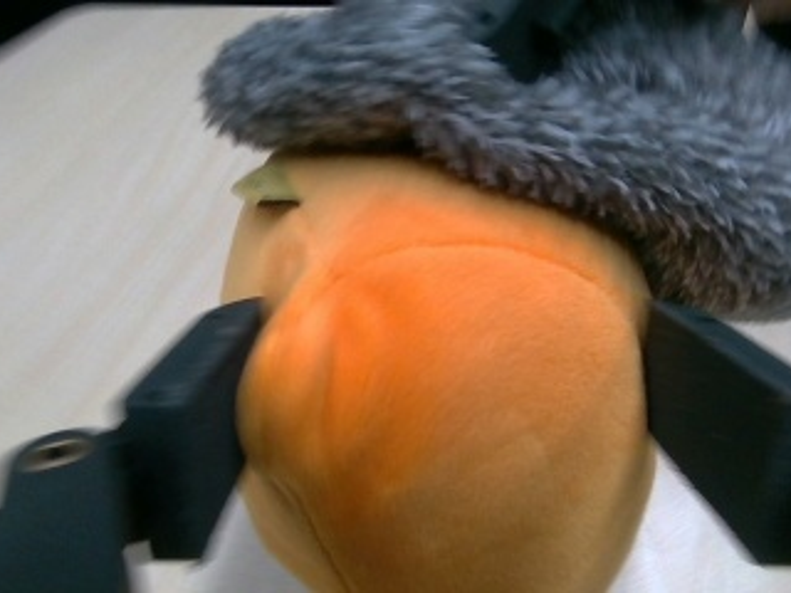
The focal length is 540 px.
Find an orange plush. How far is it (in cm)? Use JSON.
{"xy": [443, 403], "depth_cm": 7.0}
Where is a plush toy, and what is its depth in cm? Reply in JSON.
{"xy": [480, 211], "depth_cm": 9.5}
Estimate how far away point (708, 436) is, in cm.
7.6
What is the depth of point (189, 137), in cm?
33.8
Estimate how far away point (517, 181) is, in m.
0.095
